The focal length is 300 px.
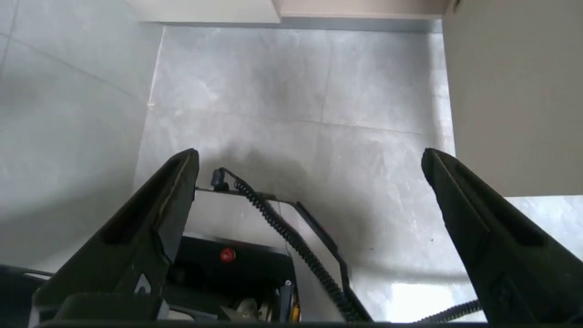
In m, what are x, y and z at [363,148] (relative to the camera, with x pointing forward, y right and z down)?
(0.774, 0.190, -0.039)

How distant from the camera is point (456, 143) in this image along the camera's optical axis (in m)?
0.60

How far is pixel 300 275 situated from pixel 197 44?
765 millimetres

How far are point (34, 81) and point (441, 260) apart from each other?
989 mm

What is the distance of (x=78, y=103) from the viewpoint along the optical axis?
725mm

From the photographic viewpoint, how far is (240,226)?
56.4cm

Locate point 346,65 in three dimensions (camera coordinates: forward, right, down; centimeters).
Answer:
(81.5, 15.3, -27.1)

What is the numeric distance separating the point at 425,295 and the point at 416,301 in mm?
25

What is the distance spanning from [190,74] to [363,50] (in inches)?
20.64

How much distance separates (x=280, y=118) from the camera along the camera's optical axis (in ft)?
2.76

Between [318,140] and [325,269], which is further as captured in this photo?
[318,140]

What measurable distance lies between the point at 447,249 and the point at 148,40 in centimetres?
100.4

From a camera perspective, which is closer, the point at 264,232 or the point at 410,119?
the point at 264,232

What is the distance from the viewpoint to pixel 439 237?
0.71 m

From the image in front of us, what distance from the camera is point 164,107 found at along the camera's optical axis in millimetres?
933

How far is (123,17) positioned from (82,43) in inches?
5.89

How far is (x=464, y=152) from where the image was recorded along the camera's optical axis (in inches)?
21.83

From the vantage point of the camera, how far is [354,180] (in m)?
0.77

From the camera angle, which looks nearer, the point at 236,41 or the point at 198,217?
the point at 198,217

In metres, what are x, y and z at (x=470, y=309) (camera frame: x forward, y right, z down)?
(0.668, 0.406, 0.329)

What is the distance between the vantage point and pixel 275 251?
1.788 ft
